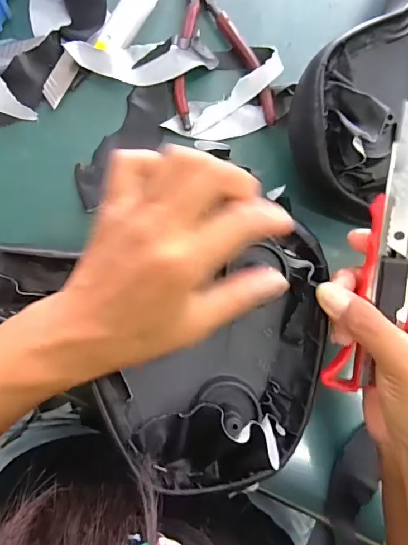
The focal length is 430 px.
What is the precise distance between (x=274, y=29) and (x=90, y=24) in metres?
0.16

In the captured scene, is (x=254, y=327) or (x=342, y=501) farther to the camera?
(x=342, y=501)

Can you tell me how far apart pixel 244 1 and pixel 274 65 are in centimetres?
7.1

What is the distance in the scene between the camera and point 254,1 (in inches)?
13.97

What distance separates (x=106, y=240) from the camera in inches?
8.49

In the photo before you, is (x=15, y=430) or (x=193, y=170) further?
(x=15, y=430)

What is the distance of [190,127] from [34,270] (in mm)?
161

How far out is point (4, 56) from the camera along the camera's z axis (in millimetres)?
311

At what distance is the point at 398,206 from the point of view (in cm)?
25.0

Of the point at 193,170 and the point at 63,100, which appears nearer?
the point at 193,170

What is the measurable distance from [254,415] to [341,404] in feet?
0.34

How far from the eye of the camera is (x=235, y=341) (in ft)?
0.98

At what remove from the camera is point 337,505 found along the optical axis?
0.33 metres

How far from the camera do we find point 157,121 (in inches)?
13.13

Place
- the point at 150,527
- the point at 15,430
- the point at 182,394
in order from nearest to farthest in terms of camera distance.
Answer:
the point at 150,527 → the point at 182,394 → the point at 15,430

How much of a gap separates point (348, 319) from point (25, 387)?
178 millimetres

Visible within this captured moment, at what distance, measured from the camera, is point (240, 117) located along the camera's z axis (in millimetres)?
342

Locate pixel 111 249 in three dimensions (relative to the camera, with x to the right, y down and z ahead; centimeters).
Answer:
(-4.7, -1.2, 21.1)

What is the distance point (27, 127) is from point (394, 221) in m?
0.27

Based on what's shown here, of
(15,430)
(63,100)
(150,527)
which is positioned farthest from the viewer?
(15,430)

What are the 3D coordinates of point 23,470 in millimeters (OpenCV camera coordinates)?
(-168, 180, 397)

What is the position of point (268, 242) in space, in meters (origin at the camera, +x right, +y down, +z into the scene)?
(0.040, -0.020, 0.282)

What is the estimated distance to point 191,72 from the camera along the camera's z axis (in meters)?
0.34
